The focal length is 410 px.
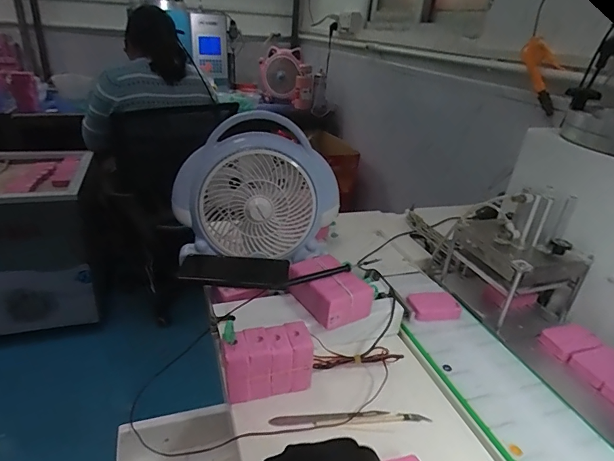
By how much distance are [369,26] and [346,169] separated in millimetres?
674

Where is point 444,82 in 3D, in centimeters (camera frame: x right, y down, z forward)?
(46.0, -49.7, 139.2)

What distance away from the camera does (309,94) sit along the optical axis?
1.993m

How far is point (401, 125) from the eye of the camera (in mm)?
1632

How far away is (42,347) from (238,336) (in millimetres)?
1452

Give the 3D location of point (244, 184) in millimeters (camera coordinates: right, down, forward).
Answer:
(-100, -74, 646)

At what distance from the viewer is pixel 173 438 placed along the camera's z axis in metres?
0.490

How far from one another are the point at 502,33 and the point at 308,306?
1.062 metres

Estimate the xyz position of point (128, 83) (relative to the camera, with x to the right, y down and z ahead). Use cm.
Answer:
(-57.1, -47.0, 126.7)

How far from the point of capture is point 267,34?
2.363m

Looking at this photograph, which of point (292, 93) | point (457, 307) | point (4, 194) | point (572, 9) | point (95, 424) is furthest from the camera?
point (292, 93)

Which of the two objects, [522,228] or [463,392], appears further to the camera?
[522,228]

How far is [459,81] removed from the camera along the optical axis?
1.310m

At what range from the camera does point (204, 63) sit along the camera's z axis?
2032mm

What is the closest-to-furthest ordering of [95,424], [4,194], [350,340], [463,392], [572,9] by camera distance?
[463,392] → [350,340] → [572,9] → [4,194] → [95,424]

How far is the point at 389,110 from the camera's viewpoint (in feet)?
5.666

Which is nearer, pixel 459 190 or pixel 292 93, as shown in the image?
pixel 459 190

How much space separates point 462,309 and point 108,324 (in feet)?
4.597

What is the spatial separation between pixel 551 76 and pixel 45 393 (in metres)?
1.958

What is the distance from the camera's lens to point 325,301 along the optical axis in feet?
1.651

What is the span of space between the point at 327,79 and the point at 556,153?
5.142ft

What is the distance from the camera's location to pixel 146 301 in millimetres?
1571

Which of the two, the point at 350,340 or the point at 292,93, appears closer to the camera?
the point at 350,340
